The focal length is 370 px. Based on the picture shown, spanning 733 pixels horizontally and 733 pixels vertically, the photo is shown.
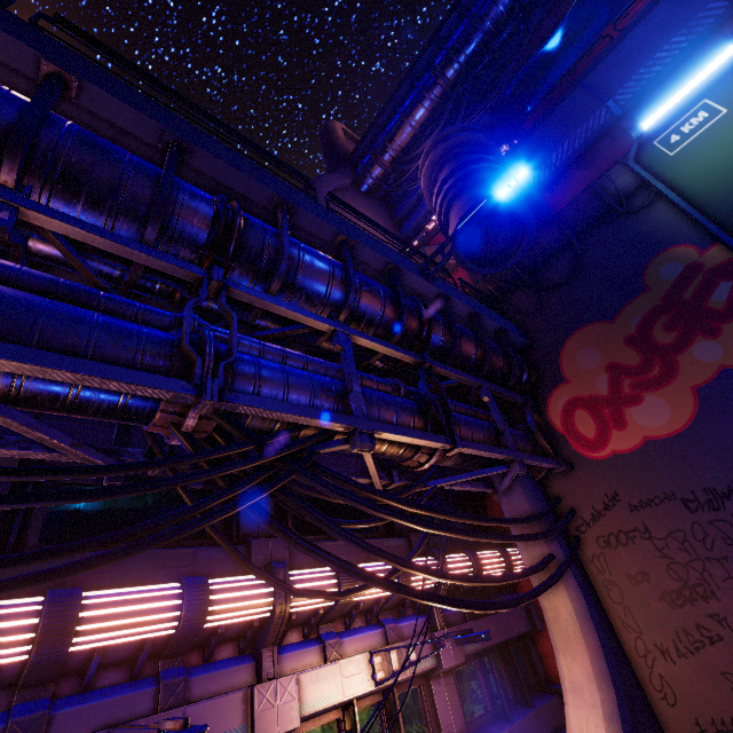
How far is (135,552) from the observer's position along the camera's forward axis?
3670mm

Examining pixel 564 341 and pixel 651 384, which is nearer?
pixel 651 384

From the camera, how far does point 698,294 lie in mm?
9867

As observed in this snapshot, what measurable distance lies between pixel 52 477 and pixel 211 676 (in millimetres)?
5331

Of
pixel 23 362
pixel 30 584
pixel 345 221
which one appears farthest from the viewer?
pixel 345 221

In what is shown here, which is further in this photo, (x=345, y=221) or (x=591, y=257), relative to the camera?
(x=591, y=257)

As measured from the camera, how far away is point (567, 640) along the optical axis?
8.61 metres

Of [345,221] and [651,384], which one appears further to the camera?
[651,384]

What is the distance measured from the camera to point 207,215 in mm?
5871

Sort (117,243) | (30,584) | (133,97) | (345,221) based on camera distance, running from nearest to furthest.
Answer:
(30,584) < (117,243) < (133,97) < (345,221)

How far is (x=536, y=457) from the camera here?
973cm

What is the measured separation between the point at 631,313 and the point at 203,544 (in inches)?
513

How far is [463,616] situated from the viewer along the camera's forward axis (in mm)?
10953

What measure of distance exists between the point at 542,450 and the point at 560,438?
1210 mm

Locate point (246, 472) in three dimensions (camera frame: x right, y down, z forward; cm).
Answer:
(-193, 171, 591)

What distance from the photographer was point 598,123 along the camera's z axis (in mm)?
15172

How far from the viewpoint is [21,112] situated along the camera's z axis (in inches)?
179

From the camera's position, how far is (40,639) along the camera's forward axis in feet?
16.2

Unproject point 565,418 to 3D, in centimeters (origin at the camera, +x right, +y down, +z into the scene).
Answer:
(632, 166, 1166)

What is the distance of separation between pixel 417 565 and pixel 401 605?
14.9 ft

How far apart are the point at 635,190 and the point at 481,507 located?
40.1 feet

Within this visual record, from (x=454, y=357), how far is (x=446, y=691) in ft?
28.0

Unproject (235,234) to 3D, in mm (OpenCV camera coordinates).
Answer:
(-2152, -2171, 6016)
